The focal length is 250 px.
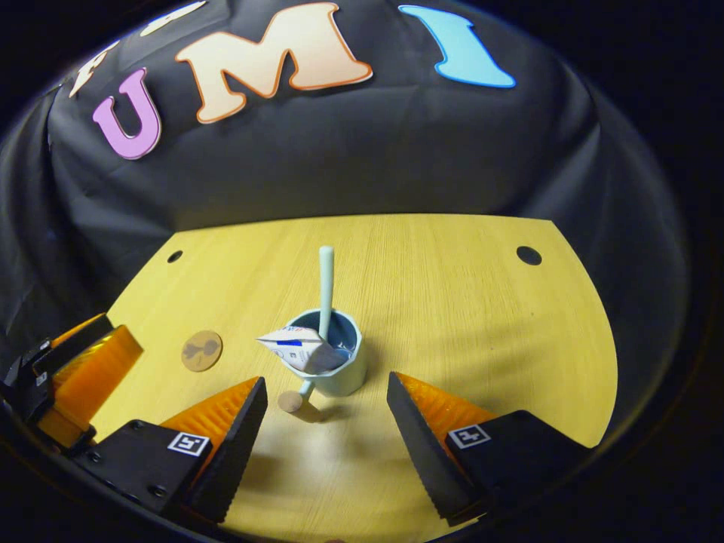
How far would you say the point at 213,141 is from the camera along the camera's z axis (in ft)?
1.267

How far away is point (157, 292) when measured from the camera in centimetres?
42.4

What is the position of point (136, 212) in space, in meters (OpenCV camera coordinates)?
(-0.593, -0.192, 0.416)

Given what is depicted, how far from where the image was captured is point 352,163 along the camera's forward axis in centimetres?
45.4

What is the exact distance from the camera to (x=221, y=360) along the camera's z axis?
0.955ft

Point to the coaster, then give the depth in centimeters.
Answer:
(201, 351), 30.0 centimeters

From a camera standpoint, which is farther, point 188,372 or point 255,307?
point 255,307

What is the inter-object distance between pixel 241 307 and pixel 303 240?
0.217 metres

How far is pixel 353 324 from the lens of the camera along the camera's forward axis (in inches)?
8.56

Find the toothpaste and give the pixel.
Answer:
[292, 345]

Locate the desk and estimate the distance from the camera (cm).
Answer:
(445,302), 35.5 cm

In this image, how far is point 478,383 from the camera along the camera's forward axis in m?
0.248

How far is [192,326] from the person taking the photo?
0.343 m

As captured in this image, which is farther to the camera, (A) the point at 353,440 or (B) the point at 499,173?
(B) the point at 499,173

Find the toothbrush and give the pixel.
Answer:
(326, 279)

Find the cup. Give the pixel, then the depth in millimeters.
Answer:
(339, 377), 198 millimeters

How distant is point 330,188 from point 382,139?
171 mm

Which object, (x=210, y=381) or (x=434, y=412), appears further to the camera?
(x=210, y=381)

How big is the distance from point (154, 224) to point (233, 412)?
2.252 ft

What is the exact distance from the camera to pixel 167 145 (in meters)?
0.345

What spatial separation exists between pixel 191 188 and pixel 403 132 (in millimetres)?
514

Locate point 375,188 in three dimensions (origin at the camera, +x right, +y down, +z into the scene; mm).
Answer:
(35, -205, 501)
